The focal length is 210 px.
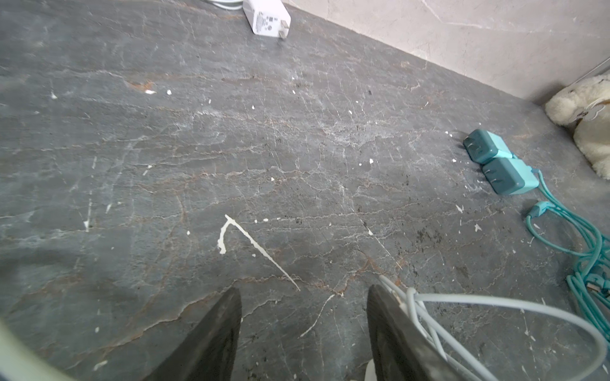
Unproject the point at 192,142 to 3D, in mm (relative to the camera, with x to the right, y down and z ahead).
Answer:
(-91, -29, 172)

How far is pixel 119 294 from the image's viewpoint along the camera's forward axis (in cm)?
11.2

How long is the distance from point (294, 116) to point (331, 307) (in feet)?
0.547

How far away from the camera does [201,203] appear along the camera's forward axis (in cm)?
15.0

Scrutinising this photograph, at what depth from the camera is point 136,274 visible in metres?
0.119

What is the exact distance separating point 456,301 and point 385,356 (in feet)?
0.454

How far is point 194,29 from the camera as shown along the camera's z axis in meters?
0.246

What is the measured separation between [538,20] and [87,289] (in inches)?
29.39

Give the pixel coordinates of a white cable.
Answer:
[494, 304]

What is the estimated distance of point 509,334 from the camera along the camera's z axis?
0.175 m

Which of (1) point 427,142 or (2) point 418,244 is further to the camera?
(1) point 427,142

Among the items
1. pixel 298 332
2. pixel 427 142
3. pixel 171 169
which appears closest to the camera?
pixel 298 332

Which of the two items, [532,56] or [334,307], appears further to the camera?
[532,56]

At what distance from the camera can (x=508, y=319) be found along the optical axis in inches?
7.16

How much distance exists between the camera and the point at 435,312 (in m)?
0.164

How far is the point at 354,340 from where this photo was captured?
0.137m

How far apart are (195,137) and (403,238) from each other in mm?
196

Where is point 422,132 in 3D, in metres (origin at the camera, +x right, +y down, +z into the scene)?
(0.159, -0.061, 0.291)
